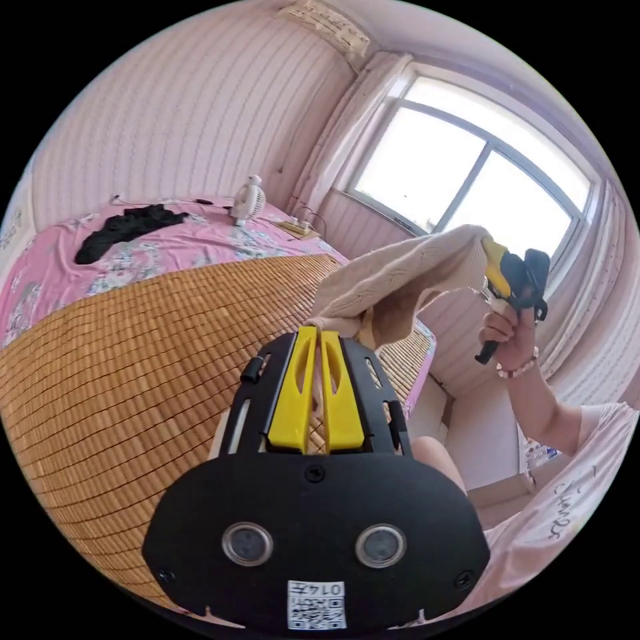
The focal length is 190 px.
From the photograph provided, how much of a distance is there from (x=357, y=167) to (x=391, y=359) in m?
2.11

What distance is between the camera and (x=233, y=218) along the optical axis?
107.4 cm

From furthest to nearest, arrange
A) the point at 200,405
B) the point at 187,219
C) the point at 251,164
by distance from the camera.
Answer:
the point at 251,164 → the point at 187,219 → the point at 200,405

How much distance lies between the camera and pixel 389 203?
5.311 feet

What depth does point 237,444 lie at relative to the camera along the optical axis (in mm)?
57

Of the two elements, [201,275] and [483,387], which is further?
[483,387]

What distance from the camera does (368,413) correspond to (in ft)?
0.23

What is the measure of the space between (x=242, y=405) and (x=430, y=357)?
1.01 metres

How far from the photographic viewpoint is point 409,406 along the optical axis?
23.37 inches

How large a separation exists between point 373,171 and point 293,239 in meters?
1.36

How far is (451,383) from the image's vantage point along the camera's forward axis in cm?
161.7

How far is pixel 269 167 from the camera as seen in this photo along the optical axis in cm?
146.5

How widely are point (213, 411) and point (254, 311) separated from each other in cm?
34.9

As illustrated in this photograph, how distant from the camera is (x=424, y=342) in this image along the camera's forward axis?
37.29 inches

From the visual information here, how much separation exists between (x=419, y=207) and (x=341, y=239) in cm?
88.0

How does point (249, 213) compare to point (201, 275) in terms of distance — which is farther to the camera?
point (249, 213)

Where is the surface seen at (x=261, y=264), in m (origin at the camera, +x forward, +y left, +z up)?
(0.822, 0.279, 0.290)

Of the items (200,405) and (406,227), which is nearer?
(200,405)

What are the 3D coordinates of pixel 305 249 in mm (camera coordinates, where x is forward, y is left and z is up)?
(1162, 103, 505)

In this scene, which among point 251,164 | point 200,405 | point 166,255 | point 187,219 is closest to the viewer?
point 200,405

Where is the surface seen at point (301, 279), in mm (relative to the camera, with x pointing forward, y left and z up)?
(866, 94, 224)

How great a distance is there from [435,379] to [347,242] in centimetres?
172.8

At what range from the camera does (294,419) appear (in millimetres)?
67
